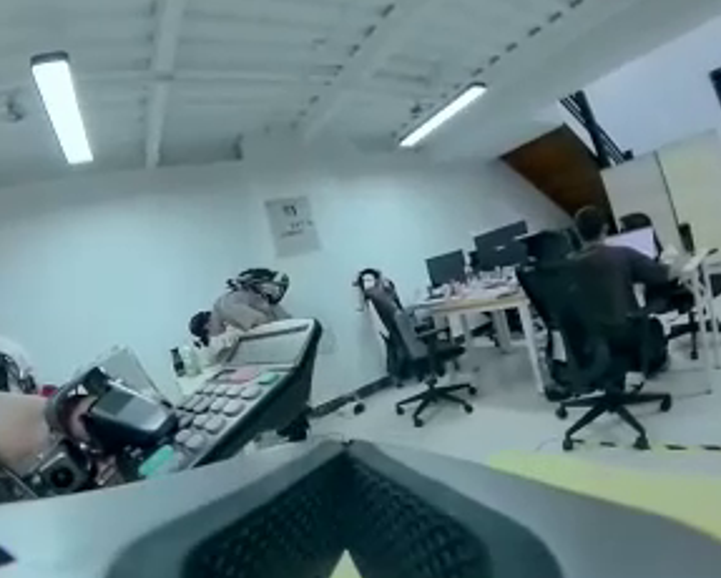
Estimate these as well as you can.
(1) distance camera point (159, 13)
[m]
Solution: 1.5
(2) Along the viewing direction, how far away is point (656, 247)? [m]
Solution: 2.1
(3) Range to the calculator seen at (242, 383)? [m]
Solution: 0.2
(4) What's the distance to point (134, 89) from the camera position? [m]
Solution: 2.2
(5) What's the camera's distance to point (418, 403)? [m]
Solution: 3.1
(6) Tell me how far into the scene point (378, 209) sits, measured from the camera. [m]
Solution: 4.2
